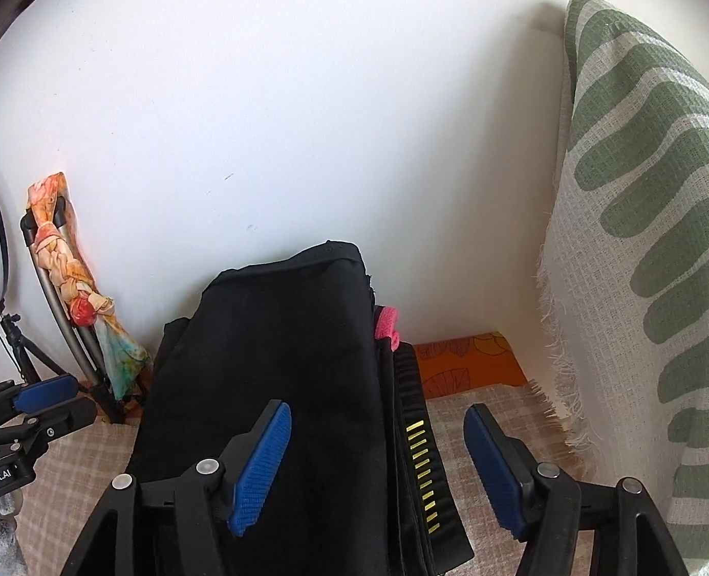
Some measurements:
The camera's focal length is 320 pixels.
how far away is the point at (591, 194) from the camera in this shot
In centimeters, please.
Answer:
18 centimeters
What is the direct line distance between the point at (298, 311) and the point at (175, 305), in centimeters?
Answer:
24 centimeters
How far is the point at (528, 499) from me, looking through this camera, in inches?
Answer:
2 inches
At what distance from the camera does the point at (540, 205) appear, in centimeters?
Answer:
31 centimeters
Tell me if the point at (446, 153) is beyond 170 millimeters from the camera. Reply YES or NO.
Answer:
YES
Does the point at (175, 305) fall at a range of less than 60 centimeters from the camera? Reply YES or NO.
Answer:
YES
